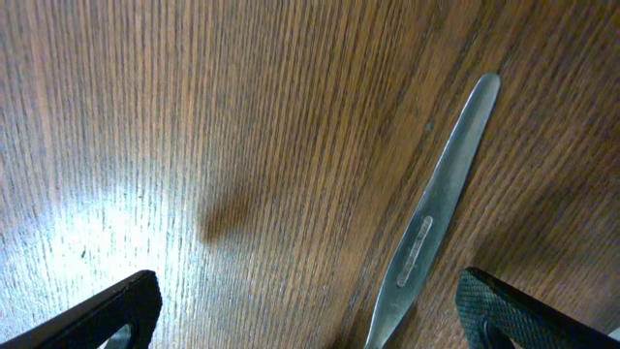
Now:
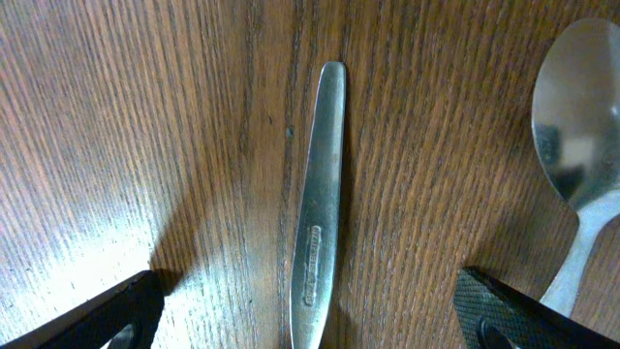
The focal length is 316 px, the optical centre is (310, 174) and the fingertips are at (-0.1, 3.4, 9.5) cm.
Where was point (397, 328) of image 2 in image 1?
[456, 330]
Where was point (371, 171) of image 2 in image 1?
[487, 178]
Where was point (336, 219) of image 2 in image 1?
[450, 215]
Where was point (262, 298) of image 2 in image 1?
[344, 272]
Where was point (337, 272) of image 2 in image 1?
[433, 263]
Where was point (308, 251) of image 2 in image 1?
[415, 238]
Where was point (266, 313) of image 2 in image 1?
[342, 288]
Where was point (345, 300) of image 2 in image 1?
[423, 292]
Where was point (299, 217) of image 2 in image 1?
[418, 204]
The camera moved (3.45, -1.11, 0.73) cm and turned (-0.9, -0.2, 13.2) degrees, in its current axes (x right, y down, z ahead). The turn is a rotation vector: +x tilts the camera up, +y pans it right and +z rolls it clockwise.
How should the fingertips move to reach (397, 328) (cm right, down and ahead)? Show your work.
In image 1: (456, 330)
Lens distortion: small
With the camera's turn undone = (456, 330) rotated by (0.9, 0.2, -13.2) degrees = (487, 287)
Parallax in x = 487 − 397 = 90 px
Pixels from centre = 487 − 310 = 177 px
Depth = (focal length × move right − pixels from centre × move ahead) / parallax = (316 × 3.45 − 177 × 0.73) / 90 = (1090.2 − 129.21) / 90 = 960.99 / 90 = 10.7 cm
Right of the camera = (x − centre x) × depth / focal length = (397 − 310) × 10.7 / 316 = 2.9 cm
Down from the camera = (y − centre y) × depth / focal length = (328 − 174) × 10.7 / 316 = 5.2 cm
From the fingertips = (right, down, depth) − fingertips = (2.9, 5.2, 10.7) − (-0.1, 3.4, 9.5) = (3.0, 1.8, 1.2) cm
Between the fingers? no
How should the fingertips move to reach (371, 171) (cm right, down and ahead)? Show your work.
In image 1: (487, 178)
Lens distortion: small
With the camera's turn undone = (487, 178) rotated by (0.9, 0.2, -13.2) degrees = (484, 132)
Parallax in x = 484 − 371 = 113 px
Pixels from centre = 484 − 310 = 174 px
Depth = (focal length × move right − pixels from centre × move ahead) / parallax = (316 × 3.45 − 174 × 0.73) / 113 = (1090.2 − 127.02) / 113 = 963.18 / 113 = 8.5 cm
Right of the camera = (x − centre x) × depth / focal length = (371 − 310) × 8.5 / 316 = 1.6 cm
Down from the camera = (y − centre y) × depth / focal length = (171 − 174) × 8.5 / 316 = -0.1 cm
From the fingertips = (right, down, depth) − fingertips = (1.6, -0.1, 8.5) − (-0.1, 3.4, 9.5) = (1.7, -3.5, -1.0) cm
Between the fingers? no
